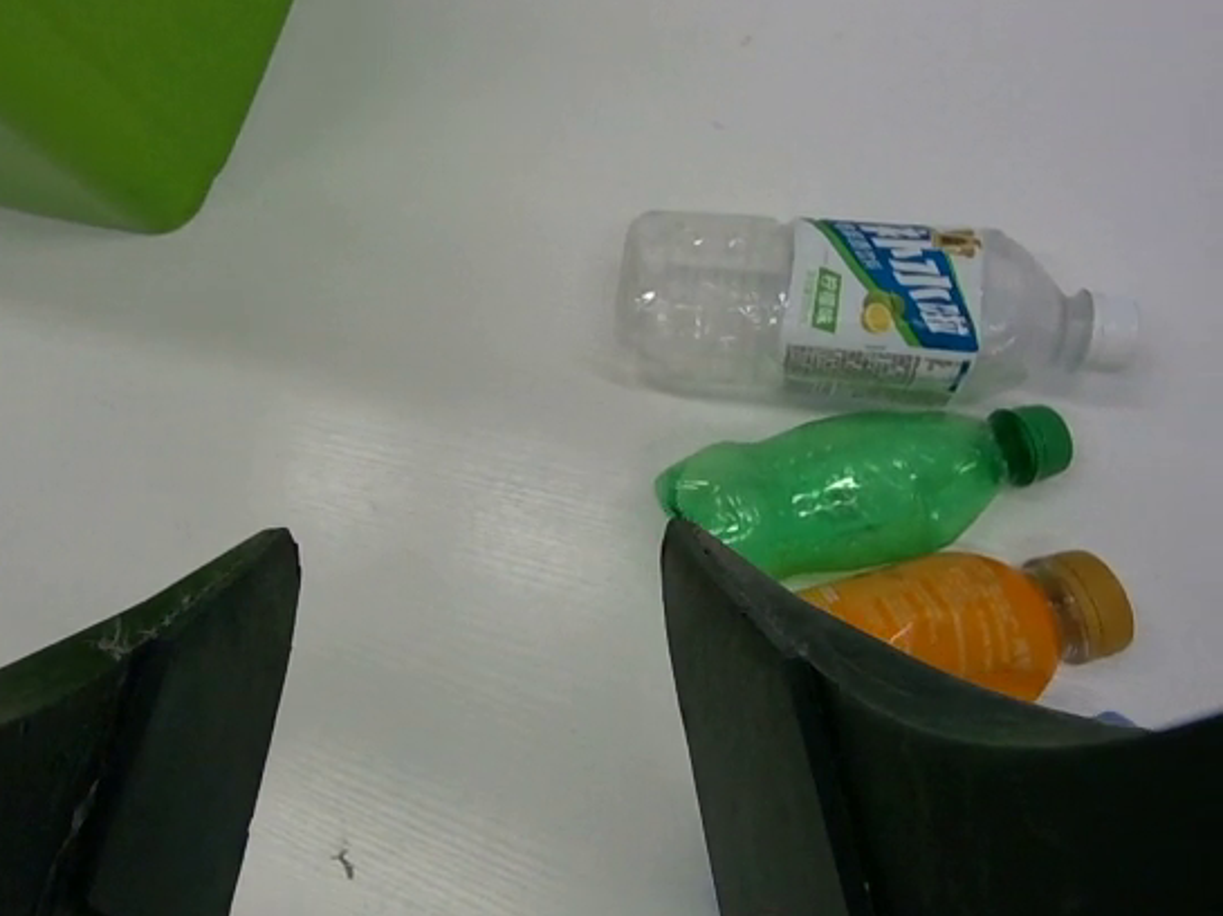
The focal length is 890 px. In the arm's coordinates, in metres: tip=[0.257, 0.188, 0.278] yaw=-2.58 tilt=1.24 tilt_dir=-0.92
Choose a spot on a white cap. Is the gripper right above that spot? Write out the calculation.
White cap: at (1111, 331)
Going straight down, the gripper lands at: (647, 671)
Offset right in the picture ≈ 0.186 m
Offset up in the picture ≈ 0.113 m
Picture right, in the arm's axes = (cos(yaw), sin(yaw)) = (cos(-2.58), sin(-2.58)) = (-0.846, -0.533)
Picture up, in the arm's axes = (-sin(yaw), cos(yaw)) = (0.533, -0.846)
Move = offset right × picture right + offset up × picture up = 0.186 × (-0.846, -0.533) + 0.113 × (0.533, -0.846) = (-0.097, -0.195) m
Goal = tip + move = (0.257, 0.188) + (-0.097, -0.195) = (0.160, -0.007) m
Length of the move = √((-0.097)² + (-0.195)²) = 0.218 m
Lined up (within 0.02 m)? 0.218 ≥ 0.02, so no
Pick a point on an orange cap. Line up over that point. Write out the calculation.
Orange cap: at (1093, 605)
Going straight down, the gripper lands at: (647, 671)
Offset right in the picture ≈ 0.164 m
Offset up in the picture ≈ 0.014 m
Picture right, in the arm's axes = (cos(yaw), sin(yaw)) = (cos(-2.58), sin(-2.58)) = (-0.846, -0.533)
Picture up, in the arm's axes = (-sin(yaw), cos(yaw)) = (0.533, -0.846)
Move = offset right × picture right + offset up × picture up = 0.164 × (-0.846, -0.533) + 0.014 × (0.533, -0.846) = (-0.131, -0.099) m
Goal = tip + move = (0.257, 0.188) + (-0.131, -0.099) = (0.126, 0.089) m
Length of the move = √((-0.131)² + (-0.099)²) = 0.164 m
Lined up before the move (within 0.02 m)? 0.164 ≥ 0.02, so no
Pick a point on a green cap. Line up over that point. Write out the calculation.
Green cap: at (1035, 443)
Going straight down, the gripper lands at: (647, 671)
Offset right in the picture ≈ 0.158 m
Offset up in the picture ≈ 0.078 m
Picture right, in the arm's axes = (cos(yaw), sin(yaw)) = (cos(-2.58), sin(-2.58)) = (-0.846, -0.533)
Picture up, in the arm's axes = (-sin(yaw), cos(yaw)) = (0.533, -0.846)
Move = offset right × picture right + offset up × picture up = 0.158 × (-0.846, -0.533) + 0.078 × (0.533, -0.846) = (-0.092, -0.150) m
Goal = tip + move = (0.257, 0.188) + (-0.092, -0.150) = (0.165, 0.038) m
Length of the move = √((-0.092)² + (-0.150)²) = 0.176 m
Lined up before the move (within 0.02 m)? 0.176 ≥ 0.02, so no
